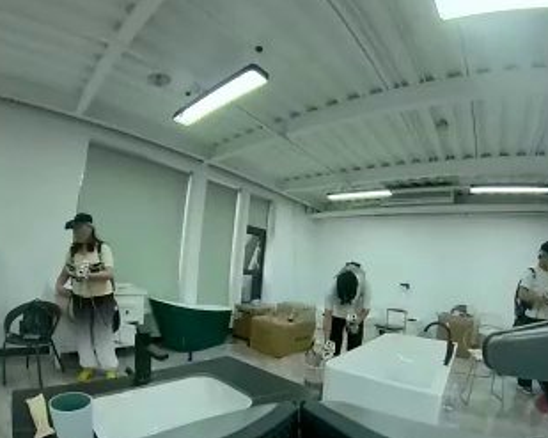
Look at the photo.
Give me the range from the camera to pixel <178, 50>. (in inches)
85.2
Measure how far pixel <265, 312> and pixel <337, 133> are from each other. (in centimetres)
272.7
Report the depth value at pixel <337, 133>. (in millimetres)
3366
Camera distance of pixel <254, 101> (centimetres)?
292.1
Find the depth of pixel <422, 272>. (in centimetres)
466.4
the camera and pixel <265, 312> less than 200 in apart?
yes
